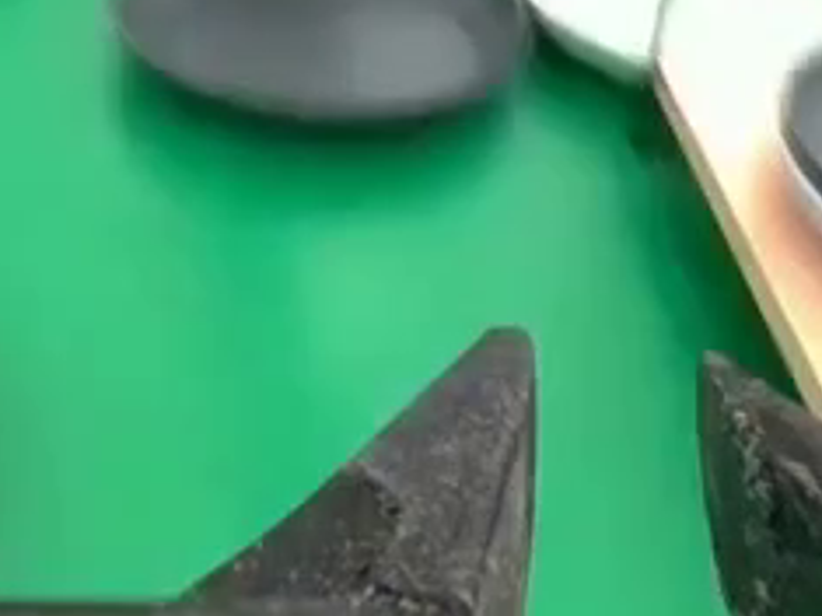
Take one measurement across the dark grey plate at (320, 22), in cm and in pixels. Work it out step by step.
True span ≈ 18.1 cm
Edge pixels: (119, 3), (527, 40)
Span in pixels = √((527 - 119)² + (40 - 3)²) = 410 px
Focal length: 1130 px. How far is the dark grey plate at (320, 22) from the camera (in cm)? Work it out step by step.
Distance from the camera = focal length · true span / span in pixels = 1130 · 18.1 / 410 = 49.9 cm
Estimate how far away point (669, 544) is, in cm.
31.6
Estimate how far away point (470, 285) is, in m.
0.396
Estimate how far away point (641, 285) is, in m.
0.410
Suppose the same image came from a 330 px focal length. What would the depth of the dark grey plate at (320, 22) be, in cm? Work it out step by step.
Distance from the camera = focal length · true span / span in pixels = 330 · 18.1 / 410 = 14.6 cm
